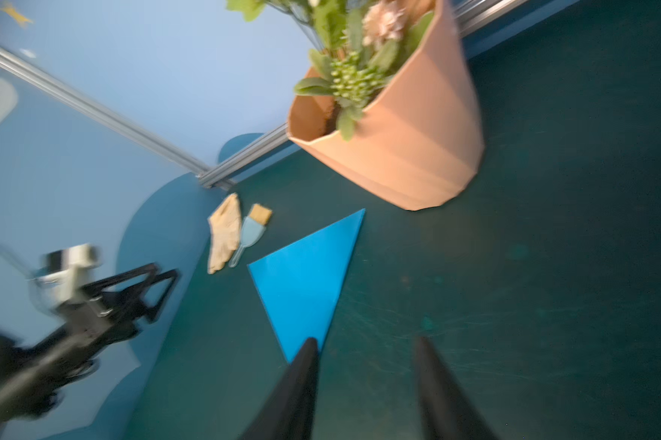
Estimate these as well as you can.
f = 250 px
Query: Left or right: which way must the jaws travel to line up with the ribbed tan flowerpot @ 409,156? Tell me briefly.
Result: right
Query: Looking down the gripper's axis, how far ahead of the tips is the ribbed tan flowerpot @ 409,156? Tell me briefly.
Result: Something like 18.1 centimetres.
Query: how much up/down does the arm need to go, in the gripper's frame, to face the ribbed tan flowerpot @ 409,156 straight on
Tell me briefly.
Result: Move 2.5 centimetres up.
